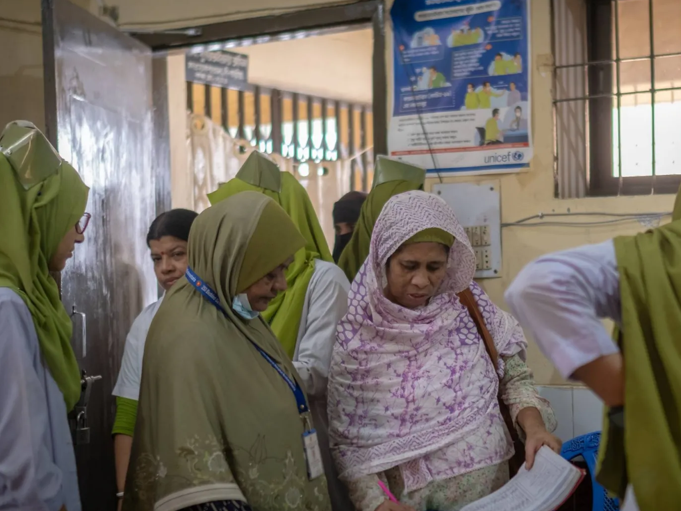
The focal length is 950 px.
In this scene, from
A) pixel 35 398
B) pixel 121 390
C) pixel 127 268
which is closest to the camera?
pixel 35 398

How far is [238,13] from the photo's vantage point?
13.6 ft

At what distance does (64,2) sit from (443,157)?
150cm

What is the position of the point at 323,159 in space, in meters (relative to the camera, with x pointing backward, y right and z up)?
(-6.47, -0.11, 0.64)

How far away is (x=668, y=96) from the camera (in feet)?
11.3

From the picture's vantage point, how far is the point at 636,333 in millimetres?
1380

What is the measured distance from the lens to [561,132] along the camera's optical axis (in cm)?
352

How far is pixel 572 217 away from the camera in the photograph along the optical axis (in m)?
3.44

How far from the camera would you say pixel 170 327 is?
2.17 metres

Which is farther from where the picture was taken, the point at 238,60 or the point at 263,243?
the point at 238,60

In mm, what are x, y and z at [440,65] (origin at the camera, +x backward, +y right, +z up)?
(-3703, 393, 736)

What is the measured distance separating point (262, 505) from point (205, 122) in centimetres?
408

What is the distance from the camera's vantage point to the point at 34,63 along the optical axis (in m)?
4.43

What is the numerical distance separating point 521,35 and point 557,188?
1.92 ft

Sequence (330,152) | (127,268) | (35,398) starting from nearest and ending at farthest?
1. (35,398)
2. (127,268)
3. (330,152)

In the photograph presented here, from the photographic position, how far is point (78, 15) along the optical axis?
3.75m

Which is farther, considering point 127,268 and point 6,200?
point 127,268

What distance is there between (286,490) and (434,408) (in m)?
0.51

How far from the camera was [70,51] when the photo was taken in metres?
3.68

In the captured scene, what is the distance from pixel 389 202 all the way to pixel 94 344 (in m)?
1.69

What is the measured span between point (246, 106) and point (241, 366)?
4478mm

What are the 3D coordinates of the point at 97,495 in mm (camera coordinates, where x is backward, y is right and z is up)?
(-3563, -883, -881)

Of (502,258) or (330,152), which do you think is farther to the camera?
(330,152)
